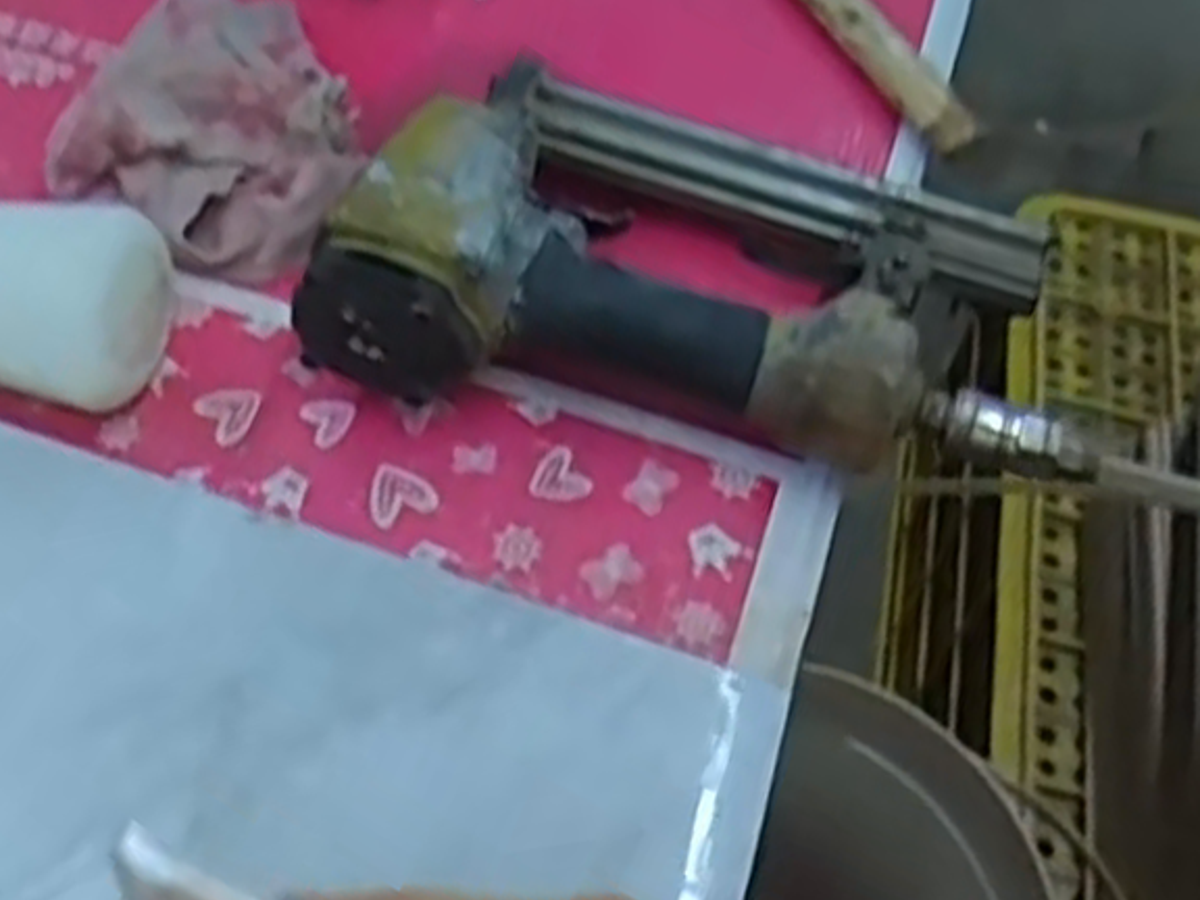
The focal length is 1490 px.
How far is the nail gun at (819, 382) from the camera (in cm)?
51.6
